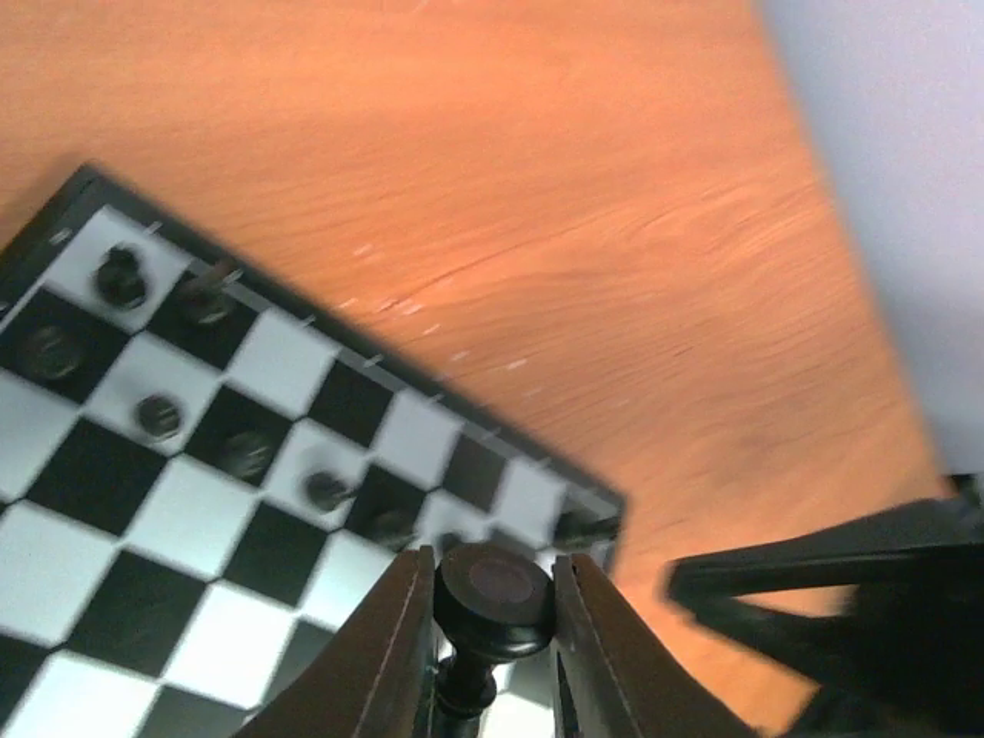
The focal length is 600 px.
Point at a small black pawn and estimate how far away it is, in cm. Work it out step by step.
Position in the image: (120, 285)
Endpoints: (109, 249), (129, 309)
Span in pixels = sqrt((129 - 109)^2 + (309 - 249)^2) = 63 px
True span ≈ 2.2 cm
Distance = focal length * true span / span in pixels = 600 * 2.2 / 63 = 21.0 cm
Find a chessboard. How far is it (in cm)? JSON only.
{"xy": [223, 457], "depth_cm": 21.3}
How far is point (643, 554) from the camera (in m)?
0.34
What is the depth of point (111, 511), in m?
0.19
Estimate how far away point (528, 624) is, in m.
0.08
